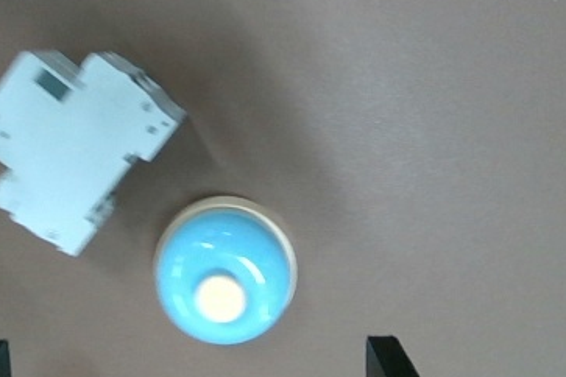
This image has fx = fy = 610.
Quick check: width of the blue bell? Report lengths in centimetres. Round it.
6 cm
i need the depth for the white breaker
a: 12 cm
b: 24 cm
b
